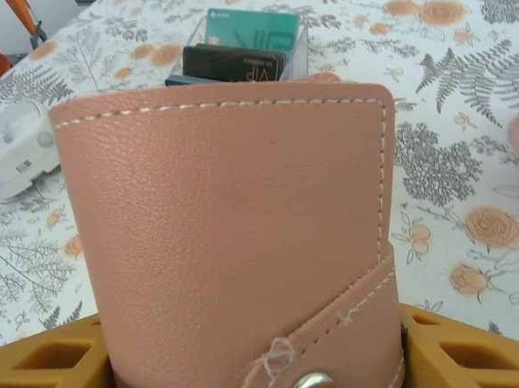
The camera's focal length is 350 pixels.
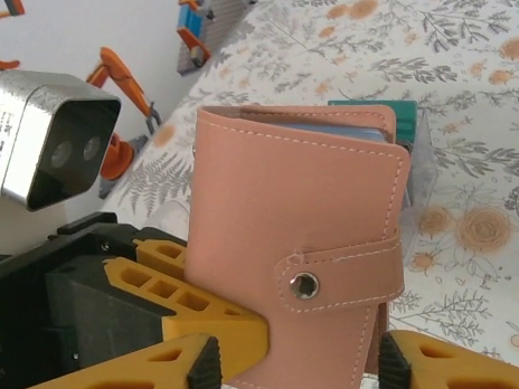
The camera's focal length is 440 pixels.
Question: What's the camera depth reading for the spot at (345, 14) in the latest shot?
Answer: 58.6 centimetres

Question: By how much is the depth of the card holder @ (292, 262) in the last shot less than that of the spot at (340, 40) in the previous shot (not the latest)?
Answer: 19.9 centimetres

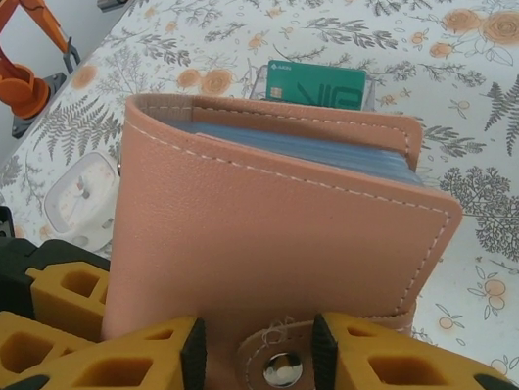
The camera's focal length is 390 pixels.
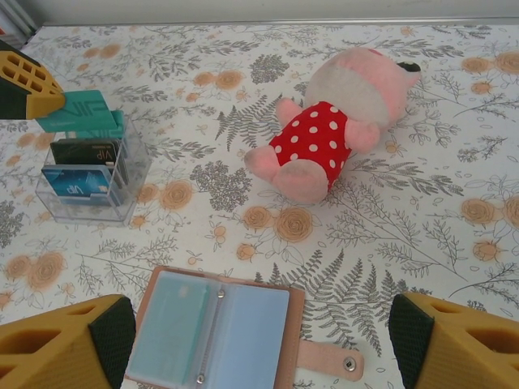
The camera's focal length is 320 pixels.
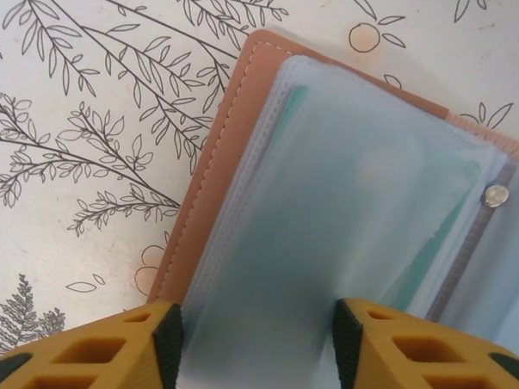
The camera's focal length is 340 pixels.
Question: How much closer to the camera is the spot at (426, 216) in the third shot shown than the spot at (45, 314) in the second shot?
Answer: 8.4 centimetres

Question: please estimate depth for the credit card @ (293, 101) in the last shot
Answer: 9.0 centimetres

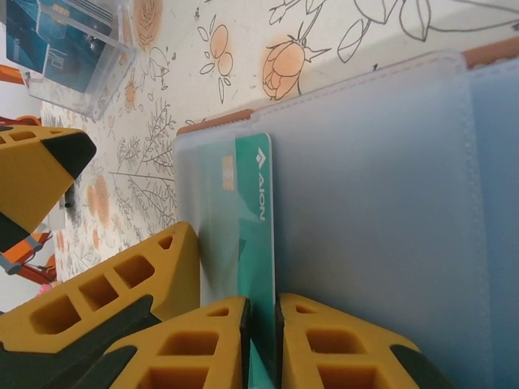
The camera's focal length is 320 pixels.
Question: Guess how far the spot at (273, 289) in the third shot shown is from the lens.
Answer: 8.5 centimetres

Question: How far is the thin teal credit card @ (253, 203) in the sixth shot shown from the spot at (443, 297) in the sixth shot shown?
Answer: 5.2 centimetres

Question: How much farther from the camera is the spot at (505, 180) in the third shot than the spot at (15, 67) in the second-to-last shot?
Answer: 20.2 centimetres

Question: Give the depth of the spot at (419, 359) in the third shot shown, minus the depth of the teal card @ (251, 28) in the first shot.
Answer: -21.5 centimetres

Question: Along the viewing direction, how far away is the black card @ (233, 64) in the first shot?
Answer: 27.5 centimetres

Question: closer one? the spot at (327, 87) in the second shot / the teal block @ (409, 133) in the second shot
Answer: The teal block @ (409, 133) in the second shot

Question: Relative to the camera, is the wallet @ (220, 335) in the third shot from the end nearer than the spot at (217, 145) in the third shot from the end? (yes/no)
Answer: Yes

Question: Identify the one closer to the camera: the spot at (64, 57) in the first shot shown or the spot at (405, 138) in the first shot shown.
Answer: The spot at (405, 138) in the first shot shown

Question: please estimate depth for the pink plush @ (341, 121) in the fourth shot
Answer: 30.7 centimetres

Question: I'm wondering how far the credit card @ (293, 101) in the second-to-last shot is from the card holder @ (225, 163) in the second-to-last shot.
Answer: 2.6 centimetres

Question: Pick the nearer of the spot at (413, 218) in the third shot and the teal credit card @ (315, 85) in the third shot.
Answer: The spot at (413, 218) in the third shot

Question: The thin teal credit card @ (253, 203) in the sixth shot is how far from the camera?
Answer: 9.3 centimetres

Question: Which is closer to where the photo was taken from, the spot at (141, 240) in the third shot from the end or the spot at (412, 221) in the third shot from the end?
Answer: The spot at (412, 221) in the third shot from the end

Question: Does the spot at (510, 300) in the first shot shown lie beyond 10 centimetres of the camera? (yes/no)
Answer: Yes

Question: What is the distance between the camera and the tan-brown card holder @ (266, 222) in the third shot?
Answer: 7.7 centimetres

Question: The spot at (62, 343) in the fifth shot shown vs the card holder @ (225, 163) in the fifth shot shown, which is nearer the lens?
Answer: The spot at (62, 343) in the fifth shot shown

